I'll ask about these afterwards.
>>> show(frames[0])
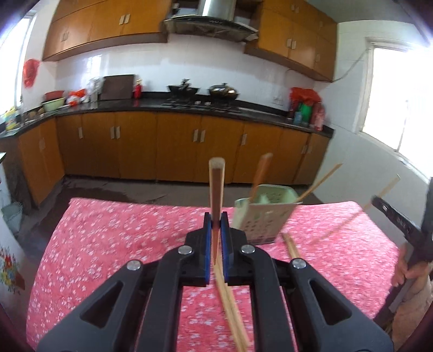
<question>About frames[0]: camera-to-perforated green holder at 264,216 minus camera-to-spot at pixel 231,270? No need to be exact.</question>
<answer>266 mm, approximately.</answer>
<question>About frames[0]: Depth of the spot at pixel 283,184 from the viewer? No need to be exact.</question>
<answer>The camera is 1865 mm from the spot at pixel 283,184.</answer>
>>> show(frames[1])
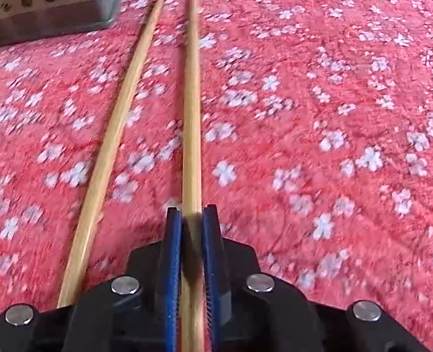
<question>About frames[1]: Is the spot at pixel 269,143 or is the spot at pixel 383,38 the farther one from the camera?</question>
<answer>That's the spot at pixel 383,38.</answer>
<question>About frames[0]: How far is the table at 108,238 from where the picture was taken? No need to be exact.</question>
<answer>313 mm or so.</answer>
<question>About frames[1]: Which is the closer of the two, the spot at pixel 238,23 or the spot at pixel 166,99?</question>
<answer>Pretty sure it's the spot at pixel 166,99.</answer>
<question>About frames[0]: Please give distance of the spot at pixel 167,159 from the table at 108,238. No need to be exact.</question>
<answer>Straight line: 1213 mm.</answer>
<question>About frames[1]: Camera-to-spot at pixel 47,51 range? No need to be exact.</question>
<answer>Somewhere near 198 mm.</answer>
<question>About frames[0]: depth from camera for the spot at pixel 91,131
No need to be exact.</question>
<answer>It's roughly 1175 mm from the lens.</answer>
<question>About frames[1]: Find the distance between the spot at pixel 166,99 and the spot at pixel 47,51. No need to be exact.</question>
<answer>Looks like 102 mm.</answer>
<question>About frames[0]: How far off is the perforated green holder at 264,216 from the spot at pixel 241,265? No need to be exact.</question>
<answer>About 281 mm, straight-line.</answer>
